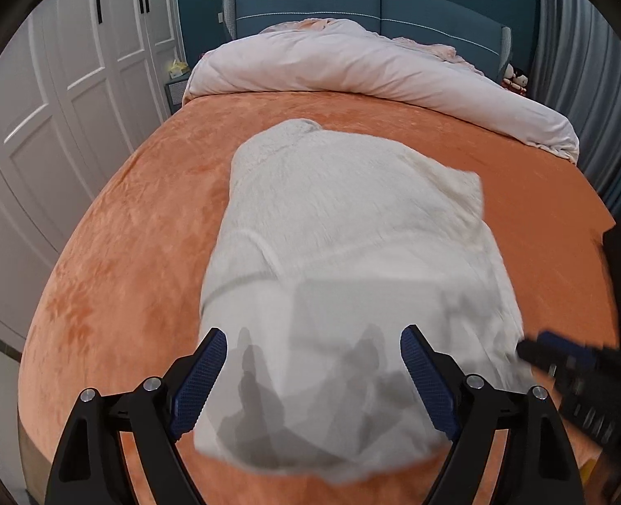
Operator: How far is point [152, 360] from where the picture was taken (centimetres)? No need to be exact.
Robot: 23cm
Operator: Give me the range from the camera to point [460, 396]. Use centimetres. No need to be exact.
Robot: 6cm
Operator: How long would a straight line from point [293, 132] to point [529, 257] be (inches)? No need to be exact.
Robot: 17in
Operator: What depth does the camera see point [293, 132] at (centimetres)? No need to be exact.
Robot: 28cm
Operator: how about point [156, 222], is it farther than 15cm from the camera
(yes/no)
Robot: yes
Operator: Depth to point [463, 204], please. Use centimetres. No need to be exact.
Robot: 23cm
